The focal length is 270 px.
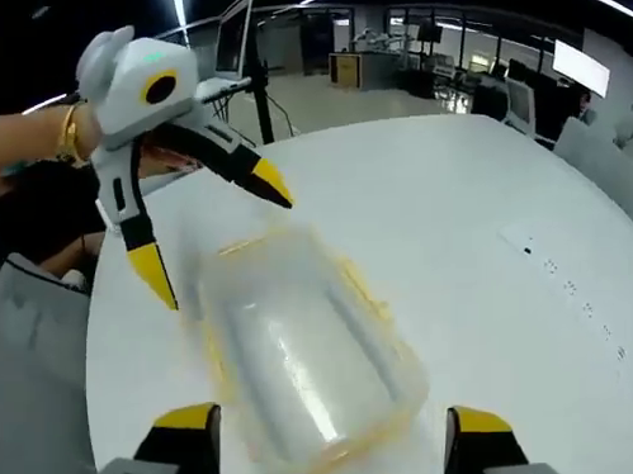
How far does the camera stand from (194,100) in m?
0.181

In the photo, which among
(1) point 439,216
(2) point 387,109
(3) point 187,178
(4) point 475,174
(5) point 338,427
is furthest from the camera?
(2) point 387,109

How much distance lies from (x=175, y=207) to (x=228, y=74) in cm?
39.6

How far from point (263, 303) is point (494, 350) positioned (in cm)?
23.6

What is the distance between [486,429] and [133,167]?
9.70 inches

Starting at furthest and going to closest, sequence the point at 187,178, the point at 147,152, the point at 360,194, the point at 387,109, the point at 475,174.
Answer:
the point at 387,109
the point at 187,178
the point at 475,174
the point at 360,194
the point at 147,152

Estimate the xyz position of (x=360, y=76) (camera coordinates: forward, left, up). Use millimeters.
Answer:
(3977, -704, 2810)

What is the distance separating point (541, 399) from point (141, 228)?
0.361 metres

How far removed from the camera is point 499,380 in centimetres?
17.3

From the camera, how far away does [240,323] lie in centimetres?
24.6

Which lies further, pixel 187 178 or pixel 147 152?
pixel 187 178

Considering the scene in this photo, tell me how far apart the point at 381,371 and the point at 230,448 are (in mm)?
144

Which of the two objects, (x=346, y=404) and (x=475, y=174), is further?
(x=475, y=174)

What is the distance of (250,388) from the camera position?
0.645ft

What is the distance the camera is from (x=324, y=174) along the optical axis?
1.461 ft

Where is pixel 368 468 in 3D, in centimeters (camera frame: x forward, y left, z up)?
(13.9, -3.7, -16.8)

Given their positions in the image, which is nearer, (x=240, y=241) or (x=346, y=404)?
(x=346, y=404)

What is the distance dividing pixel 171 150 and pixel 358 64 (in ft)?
15.533

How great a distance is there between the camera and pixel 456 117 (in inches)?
28.56

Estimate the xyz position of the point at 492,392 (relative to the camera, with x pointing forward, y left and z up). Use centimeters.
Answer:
(16.6, -15.5, -13.0)

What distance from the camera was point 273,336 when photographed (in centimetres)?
23.3

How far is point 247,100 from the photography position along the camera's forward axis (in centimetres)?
371.4

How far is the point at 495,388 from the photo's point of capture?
16.8 centimetres
